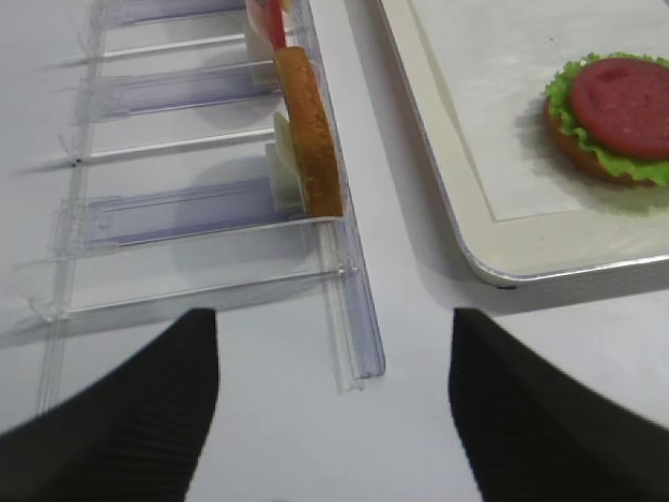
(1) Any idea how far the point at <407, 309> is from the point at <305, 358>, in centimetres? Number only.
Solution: 6.3
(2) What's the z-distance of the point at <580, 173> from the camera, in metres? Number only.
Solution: 0.337
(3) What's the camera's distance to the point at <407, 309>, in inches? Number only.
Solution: 11.7
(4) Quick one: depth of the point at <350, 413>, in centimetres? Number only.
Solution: 27.0
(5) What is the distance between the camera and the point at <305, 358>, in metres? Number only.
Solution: 0.286
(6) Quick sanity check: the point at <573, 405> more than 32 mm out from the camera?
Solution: Yes.
